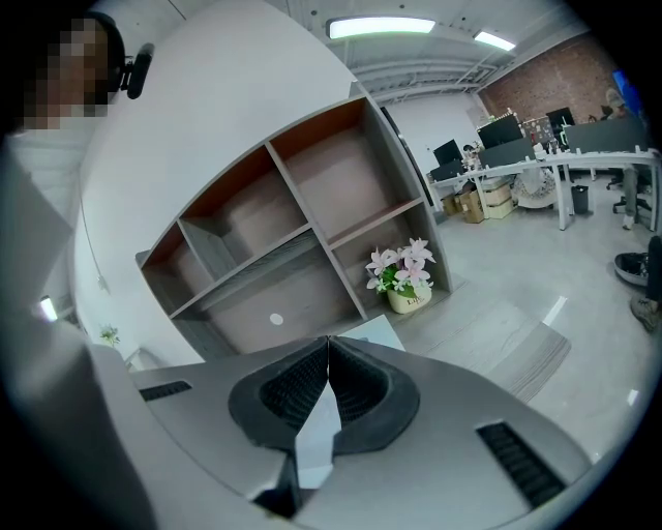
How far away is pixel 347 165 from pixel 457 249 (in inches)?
88.68

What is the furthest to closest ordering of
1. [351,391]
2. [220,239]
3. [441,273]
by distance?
[220,239]
[441,273]
[351,391]

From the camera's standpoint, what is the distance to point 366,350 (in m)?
0.09

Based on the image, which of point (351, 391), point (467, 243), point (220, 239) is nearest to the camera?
point (351, 391)

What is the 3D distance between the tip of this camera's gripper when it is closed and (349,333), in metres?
0.32

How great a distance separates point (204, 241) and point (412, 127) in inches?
172.91

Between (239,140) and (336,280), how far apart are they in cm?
55.4

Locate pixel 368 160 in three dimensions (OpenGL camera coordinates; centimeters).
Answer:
(11.0, 30.0, -41.1)

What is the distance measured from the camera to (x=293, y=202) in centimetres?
44.0

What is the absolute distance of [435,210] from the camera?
3240mm

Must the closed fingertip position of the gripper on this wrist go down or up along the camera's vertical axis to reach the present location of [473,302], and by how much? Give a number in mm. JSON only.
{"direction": "down", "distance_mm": 51}

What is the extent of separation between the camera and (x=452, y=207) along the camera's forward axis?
9.711 feet

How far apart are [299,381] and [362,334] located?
1.062 feet

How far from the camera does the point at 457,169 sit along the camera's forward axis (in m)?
2.09

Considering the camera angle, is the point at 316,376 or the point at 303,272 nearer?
the point at 316,376

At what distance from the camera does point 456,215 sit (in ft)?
9.21

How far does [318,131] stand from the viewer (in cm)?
33.7

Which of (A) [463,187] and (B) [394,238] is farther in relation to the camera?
(A) [463,187]

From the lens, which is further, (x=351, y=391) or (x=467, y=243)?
(x=467, y=243)

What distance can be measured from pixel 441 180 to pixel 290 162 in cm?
363.6

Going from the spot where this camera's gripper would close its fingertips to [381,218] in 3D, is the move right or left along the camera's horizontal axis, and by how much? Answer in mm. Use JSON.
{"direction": "right", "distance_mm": 117}

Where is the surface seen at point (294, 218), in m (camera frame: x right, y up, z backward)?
(-0.113, 0.129, -0.454)

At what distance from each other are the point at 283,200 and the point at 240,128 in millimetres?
291

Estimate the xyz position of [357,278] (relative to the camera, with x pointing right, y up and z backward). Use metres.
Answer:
(0.084, -0.057, -0.509)

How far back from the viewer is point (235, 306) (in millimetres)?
524

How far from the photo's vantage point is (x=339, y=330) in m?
0.50

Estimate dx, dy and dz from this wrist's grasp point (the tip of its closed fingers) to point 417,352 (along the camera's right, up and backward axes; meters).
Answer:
(0.197, -0.148, -0.186)
